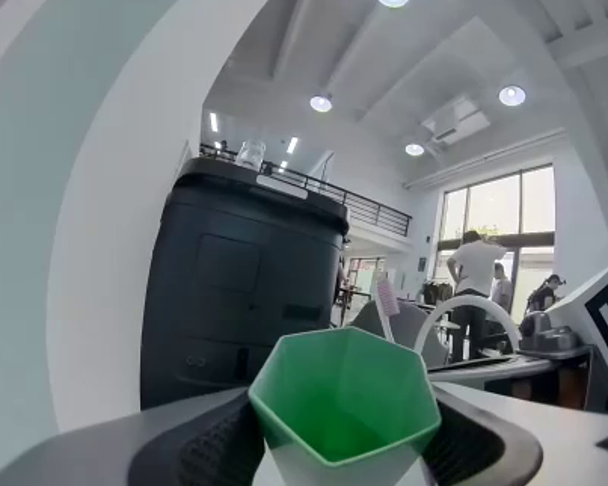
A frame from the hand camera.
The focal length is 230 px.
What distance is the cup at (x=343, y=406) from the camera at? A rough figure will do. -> 0.1 meters
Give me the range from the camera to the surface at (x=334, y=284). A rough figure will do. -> 0.7 meters
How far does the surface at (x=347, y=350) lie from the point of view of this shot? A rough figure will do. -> 0.1 meters
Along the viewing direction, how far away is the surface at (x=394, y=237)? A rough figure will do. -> 6.8 meters
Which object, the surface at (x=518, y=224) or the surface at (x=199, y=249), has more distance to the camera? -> The surface at (x=518, y=224)
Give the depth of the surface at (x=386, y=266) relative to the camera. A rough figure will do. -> 7.0 meters
